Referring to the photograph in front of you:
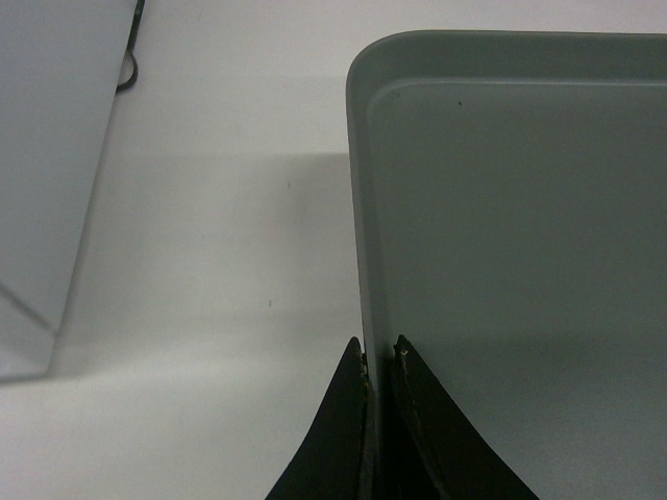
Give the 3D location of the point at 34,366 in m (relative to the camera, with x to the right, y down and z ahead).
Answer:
(-0.105, 0.037, 0.143)

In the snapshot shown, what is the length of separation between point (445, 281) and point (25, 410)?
0.527 ft

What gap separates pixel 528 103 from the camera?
0.158m

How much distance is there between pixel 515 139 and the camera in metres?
0.149

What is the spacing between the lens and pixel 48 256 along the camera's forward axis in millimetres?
156

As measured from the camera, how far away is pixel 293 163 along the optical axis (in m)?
0.233

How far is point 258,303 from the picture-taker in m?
0.183

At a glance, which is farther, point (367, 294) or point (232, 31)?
point (232, 31)

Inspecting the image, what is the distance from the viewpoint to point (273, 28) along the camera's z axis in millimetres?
315

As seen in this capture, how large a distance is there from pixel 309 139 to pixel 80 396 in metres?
0.169

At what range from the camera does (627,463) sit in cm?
9.6

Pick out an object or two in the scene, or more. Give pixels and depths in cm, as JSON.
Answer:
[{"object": "tray", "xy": [500, 230], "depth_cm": 12.7}]

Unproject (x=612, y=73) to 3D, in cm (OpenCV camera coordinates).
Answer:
(10.4, -7.1, 16.0)

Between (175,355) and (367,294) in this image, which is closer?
(367,294)

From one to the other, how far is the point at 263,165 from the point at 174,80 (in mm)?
98

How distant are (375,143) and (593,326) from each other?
88 mm

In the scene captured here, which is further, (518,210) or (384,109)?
(384,109)

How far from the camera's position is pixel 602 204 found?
0.439 feet
